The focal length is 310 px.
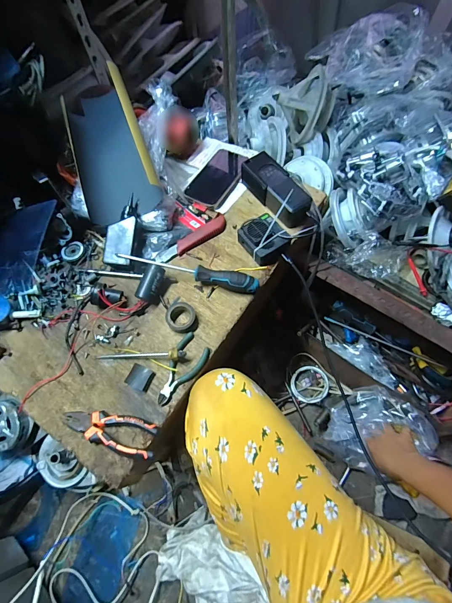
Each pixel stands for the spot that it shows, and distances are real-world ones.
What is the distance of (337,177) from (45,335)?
67.9cm

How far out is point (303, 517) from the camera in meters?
0.403

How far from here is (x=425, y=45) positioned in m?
0.652

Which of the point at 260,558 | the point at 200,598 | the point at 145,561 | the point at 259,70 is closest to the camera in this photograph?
the point at 260,558

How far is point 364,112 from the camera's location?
67.6 cm

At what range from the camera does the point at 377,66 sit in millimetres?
635

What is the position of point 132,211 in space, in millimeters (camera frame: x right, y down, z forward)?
(-176, -169, 589)

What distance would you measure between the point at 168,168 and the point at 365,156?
0.409 meters

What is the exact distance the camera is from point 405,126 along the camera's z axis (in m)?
0.649

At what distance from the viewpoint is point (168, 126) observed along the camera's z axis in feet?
2.137

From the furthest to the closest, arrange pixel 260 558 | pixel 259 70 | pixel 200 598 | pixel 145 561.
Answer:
pixel 259 70, pixel 145 561, pixel 200 598, pixel 260 558

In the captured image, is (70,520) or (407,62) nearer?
(407,62)

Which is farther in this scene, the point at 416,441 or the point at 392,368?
the point at 392,368

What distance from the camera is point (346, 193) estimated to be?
696 millimetres

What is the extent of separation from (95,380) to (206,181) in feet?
1.515

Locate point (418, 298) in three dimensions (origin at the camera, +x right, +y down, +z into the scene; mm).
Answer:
(425, -6, 688)

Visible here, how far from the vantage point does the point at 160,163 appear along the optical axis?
61.5cm

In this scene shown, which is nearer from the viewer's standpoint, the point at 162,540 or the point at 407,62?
the point at 407,62

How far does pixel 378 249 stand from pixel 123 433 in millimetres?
610

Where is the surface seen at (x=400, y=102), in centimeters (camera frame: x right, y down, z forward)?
(36.6, -41.6, 65.5)

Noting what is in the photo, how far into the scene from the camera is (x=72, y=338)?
0.536 meters

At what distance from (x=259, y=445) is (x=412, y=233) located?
0.563 metres

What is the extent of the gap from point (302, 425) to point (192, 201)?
575mm
